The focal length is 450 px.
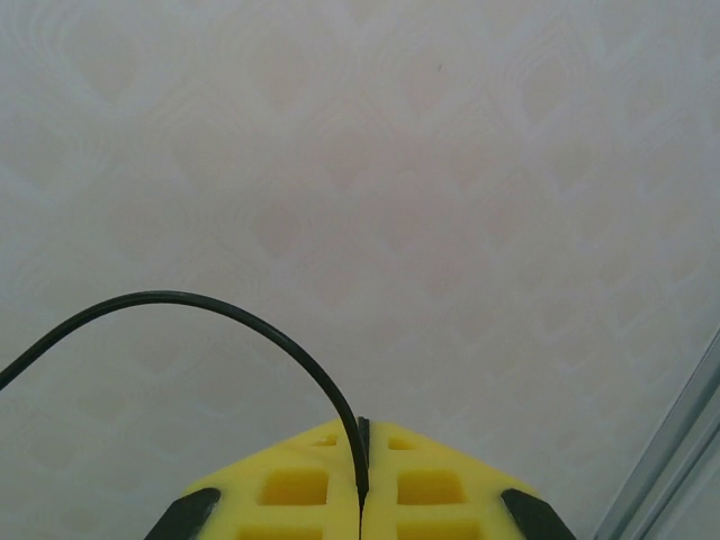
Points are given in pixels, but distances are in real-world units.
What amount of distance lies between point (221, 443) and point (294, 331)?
10.0 cm

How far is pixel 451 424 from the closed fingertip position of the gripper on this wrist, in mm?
265

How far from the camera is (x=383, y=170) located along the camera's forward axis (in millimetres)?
216

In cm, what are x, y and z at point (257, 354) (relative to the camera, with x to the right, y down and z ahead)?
(-5.9, 4.7, 25.6)

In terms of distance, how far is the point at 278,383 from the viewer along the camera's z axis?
0.889 ft

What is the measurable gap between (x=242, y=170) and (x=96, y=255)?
0.258 ft

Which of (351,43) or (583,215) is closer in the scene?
(351,43)

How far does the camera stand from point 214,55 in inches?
6.77

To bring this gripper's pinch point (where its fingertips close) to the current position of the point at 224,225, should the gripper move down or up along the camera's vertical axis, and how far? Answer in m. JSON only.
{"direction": "up", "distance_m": 0.058}

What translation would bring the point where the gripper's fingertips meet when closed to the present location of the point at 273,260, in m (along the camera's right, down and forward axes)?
(-0.044, -0.042, 0.134)

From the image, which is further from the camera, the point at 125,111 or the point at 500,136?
the point at 500,136

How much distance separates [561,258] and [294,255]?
16.7cm

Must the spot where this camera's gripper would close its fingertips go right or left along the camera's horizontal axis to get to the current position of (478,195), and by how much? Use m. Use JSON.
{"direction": "right", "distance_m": 0.063}

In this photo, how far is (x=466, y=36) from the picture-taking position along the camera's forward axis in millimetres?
192

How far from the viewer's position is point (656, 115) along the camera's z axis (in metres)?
0.239

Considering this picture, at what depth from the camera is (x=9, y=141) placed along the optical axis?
171 millimetres

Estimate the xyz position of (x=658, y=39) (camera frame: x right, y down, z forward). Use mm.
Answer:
(147, -115, 216)

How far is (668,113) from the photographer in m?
0.241

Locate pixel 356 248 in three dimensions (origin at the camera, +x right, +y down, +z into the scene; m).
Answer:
(-0.002, -0.013, 0.235)

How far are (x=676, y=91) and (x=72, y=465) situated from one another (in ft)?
1.329

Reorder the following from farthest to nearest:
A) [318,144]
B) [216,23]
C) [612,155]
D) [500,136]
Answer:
[612,155] → [500,136] → [318,144] → [216,23]

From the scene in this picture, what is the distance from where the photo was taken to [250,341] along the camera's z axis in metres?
0.250

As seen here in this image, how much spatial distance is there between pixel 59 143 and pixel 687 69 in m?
0.301

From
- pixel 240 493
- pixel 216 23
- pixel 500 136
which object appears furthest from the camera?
pixel 500 136

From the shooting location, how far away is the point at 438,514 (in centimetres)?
5.9

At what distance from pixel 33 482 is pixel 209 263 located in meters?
0.185

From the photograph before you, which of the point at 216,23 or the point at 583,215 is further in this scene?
the point at 583,215
